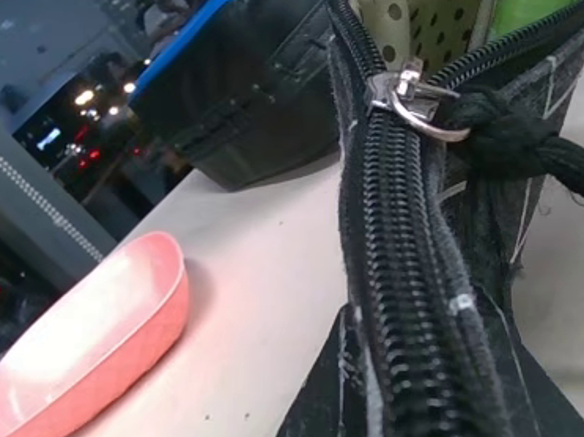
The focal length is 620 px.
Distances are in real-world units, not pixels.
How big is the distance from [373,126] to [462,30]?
0.335 ft

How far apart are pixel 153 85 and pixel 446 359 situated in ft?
1.333

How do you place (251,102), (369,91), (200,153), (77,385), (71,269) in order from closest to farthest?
(369,91) < (77,385) < (251,102) < (200,153) < (71,269)

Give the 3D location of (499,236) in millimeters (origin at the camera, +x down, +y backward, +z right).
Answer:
(3, -113, 38)

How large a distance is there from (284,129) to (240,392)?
185mm

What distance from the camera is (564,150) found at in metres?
0.085

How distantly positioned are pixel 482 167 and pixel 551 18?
0.112 ft

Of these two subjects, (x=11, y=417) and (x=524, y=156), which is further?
(x=11, y=417)

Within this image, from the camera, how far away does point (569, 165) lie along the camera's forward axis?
0.275 ft

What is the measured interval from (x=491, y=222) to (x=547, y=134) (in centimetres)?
2.6

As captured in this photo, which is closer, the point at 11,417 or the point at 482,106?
the point at 482,106

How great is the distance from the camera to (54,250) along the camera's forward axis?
0.756 metres

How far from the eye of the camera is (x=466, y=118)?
0.081 m

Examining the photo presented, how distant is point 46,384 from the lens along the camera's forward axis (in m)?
0.377

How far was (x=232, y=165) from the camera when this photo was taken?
1.506 ft

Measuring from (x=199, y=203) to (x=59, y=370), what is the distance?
0.192 meters

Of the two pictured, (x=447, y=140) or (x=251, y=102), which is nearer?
(x=447, y=140)

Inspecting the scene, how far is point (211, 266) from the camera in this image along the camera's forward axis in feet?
1.336

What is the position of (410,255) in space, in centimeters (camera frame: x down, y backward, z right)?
(0.4, -6.3, 1.2)

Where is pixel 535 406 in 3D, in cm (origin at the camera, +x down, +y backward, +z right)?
(2.1, -6.5, 2.7)

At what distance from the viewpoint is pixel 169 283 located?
384 millimetres

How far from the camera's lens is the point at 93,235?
757mm

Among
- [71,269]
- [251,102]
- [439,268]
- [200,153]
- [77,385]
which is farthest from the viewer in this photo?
[71,269]
